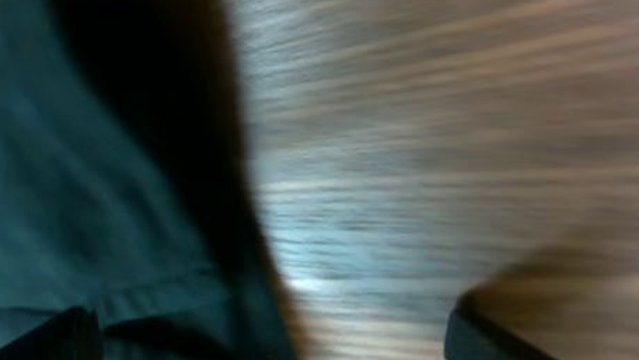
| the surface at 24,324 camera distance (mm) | 158 |
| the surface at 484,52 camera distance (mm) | 74 |
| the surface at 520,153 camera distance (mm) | 79 |
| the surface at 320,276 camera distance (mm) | 110 |
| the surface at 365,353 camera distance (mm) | 116 |
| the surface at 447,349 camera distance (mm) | 101 |
